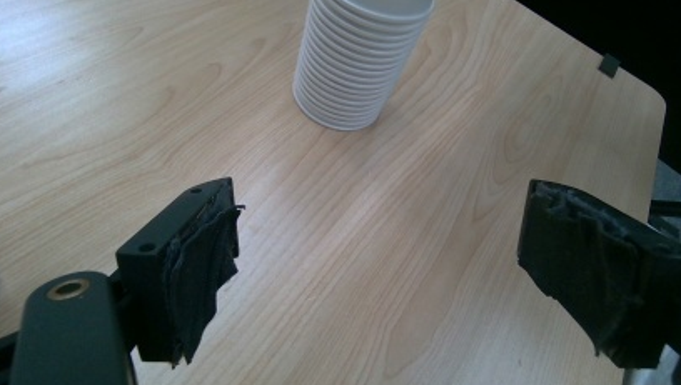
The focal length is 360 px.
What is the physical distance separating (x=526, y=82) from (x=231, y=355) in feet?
1.217

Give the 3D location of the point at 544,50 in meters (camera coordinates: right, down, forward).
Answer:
(0.241, -0.167, 0.422)

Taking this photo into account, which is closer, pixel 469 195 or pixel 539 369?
pixel 539 369

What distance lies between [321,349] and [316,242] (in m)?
0.060

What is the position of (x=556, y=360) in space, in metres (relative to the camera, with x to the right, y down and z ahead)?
(0.132, 0.103, 0.219)

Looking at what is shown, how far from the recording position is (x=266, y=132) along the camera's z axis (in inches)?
9.96

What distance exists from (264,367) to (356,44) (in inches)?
7.20

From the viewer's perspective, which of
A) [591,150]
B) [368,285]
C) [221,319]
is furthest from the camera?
[591,150]

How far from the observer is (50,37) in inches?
9.76

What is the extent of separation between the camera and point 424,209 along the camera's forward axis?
253 mm

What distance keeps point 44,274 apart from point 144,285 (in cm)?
15.4

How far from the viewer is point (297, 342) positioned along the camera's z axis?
0.613 feet

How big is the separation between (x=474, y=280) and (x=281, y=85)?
199 mm

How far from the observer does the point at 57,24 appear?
25.6 cm

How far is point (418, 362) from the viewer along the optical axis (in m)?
0.197

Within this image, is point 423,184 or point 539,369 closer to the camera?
point 539,369

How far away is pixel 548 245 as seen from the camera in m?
0.075

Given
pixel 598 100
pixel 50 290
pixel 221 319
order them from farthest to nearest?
pixel 598 100
pixel 221 319
pixel 50 290

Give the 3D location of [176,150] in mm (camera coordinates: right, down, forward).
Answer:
(-104, -26, 227)

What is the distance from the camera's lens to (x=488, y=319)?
222mm

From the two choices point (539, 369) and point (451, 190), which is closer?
point (539, 369)

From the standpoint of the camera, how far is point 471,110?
32.5 centimetres

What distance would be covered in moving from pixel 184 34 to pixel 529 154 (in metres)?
0.304
